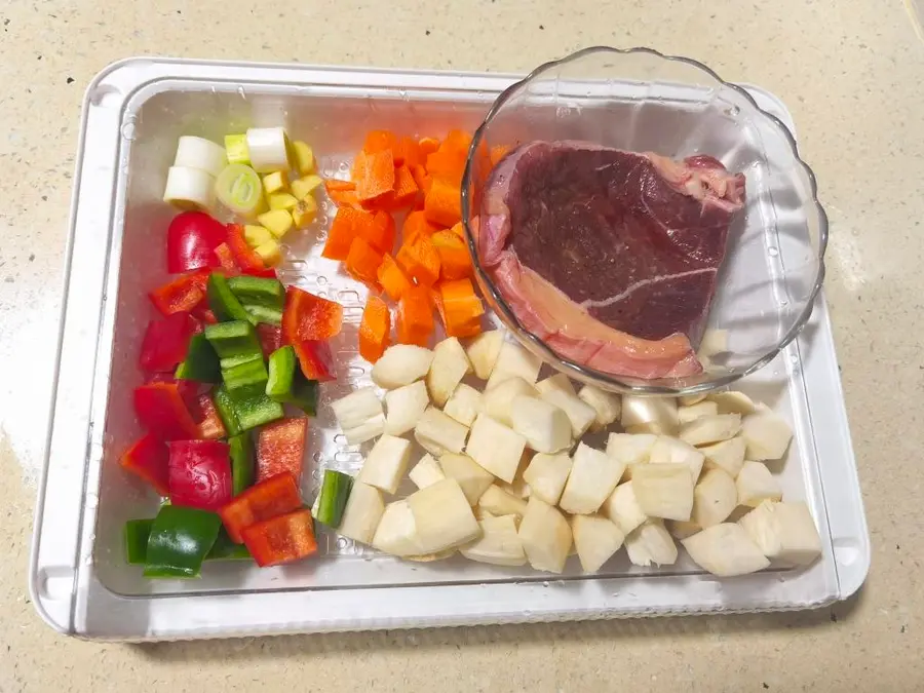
### What's nearer the camera in this picture, the clear glass bowl or the diced red bell pepper at (261,504)? Answer in a sentence.
When the clear glass bowl and the diced red bell pepper at (261,504) are compared by distance to the camera, the closer is the diced red bell pepper.

### In this image, is the raw steak over 30 centimeters away from the camera? Return a boolean.
true

### How long would a straight line from the diced red bell pepper at (261,504) to the white plastic tray at (344,570) be? Answer in a sentence.
The distance of the diced red bell pepper at (261,504) from the white plastic tray at (344,570) is about 4.3 centimeters.

### Out of the point at (647,331) and the point at (842,111), which is closer in? Answer in a sentence.
Between the point at (647,331) and the point at (842,111), the one that comes first in depth is the point at (647,331).

### please estimate depth for the point at (39,242)
Answer in a sentence.
In camera coordinates, the point at (39,242) has a depth of 40.5 centimeters.

### For the log: distance between the clear glass bowl at (675,130) and the raw steak at (610,251)? Answer in a sentence.
Going straight from the clear glass bowl at (675,130) to the raw steak at (610,251) covers 7.5 centimeters.

### Can you tell if the white plastic tray is more than 50 centimeters away from the camera? Return a boolean.
false

### What depth does the camera see the point at (766,131) at? Answer in a sentence.
The point at (766,131) is at a depth of 40.9 centimeters.

